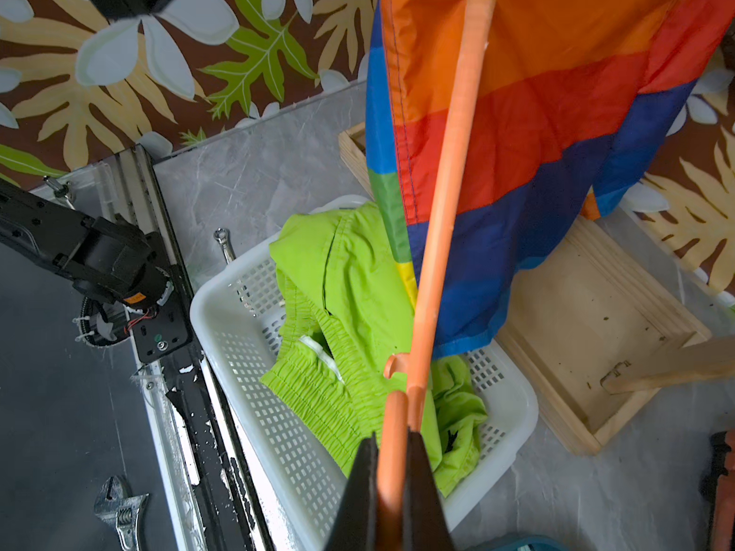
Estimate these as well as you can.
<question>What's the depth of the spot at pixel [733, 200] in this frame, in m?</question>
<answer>0.438 m</answer>
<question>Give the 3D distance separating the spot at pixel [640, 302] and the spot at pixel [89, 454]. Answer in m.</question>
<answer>0.782 m</answer>
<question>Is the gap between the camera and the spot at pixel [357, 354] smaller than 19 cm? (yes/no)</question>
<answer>no</answer>
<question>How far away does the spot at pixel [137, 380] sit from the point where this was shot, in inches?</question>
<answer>17.6 in</answer>
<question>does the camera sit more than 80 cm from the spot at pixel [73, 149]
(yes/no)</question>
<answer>no</answer>
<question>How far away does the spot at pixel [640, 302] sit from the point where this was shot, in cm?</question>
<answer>46.0 cm</answer>
